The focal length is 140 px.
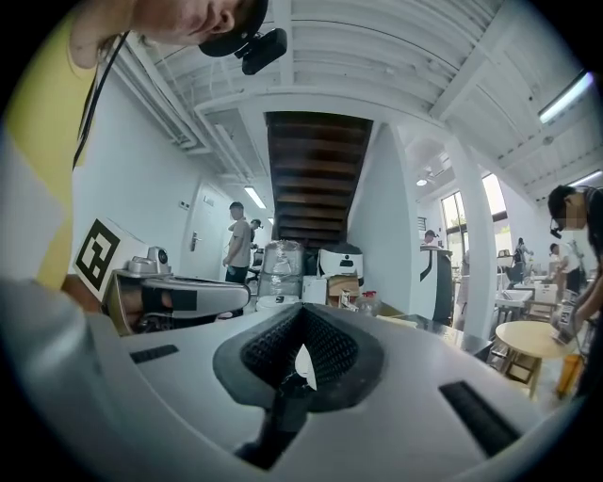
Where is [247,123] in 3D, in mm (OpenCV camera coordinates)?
(-685, -1387, 1401)

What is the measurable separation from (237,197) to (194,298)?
12.757ft

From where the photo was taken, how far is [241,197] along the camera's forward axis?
364.1 centimetres

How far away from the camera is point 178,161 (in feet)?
5.165

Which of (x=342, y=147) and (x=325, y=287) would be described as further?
(x=342, y=147)

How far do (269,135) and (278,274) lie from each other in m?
1.769

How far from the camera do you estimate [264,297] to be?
1.402m

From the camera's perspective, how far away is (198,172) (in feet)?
6.679

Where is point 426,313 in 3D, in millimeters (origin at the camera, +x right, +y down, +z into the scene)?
(1230, 770, 1061)

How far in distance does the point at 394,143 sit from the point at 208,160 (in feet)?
9.656

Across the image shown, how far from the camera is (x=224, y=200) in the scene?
116.12 inches

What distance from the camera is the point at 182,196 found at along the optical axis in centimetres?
179.2

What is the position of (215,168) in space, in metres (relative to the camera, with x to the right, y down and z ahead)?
(-1.773, -1.395, 2.436)

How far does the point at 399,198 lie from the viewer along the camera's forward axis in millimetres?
1140

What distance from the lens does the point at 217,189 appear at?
8.671ft

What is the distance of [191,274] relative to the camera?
2.082 metres

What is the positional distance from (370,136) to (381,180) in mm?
620

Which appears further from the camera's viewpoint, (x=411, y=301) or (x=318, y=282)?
(x=318, y=282)

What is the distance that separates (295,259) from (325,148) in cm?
148.5

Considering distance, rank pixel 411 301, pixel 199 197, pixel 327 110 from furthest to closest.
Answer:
pixel 199 197 > pixel 327 110 > pixel 411 301

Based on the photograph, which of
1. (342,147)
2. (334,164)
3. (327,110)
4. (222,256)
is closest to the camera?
(327,110)

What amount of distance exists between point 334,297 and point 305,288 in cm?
30.1

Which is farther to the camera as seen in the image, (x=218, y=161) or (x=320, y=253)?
(x=218, y=161)
